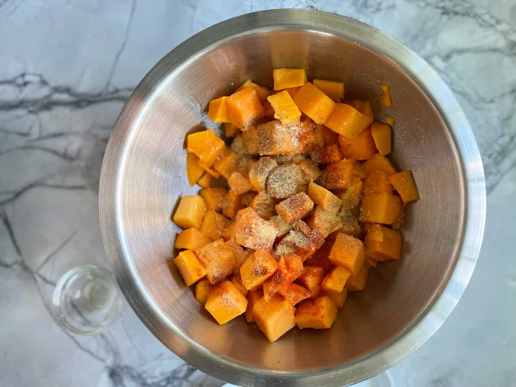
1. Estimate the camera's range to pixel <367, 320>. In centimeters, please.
45.7 centimeters
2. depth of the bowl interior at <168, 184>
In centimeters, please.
48.2 centimeters
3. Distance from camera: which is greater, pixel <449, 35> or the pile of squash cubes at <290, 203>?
pixel <449, 35>
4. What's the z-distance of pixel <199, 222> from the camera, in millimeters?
487 millimeters
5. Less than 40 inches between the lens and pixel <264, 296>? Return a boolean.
true
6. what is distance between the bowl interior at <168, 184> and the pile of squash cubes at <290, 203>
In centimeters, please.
9.1 centimeters
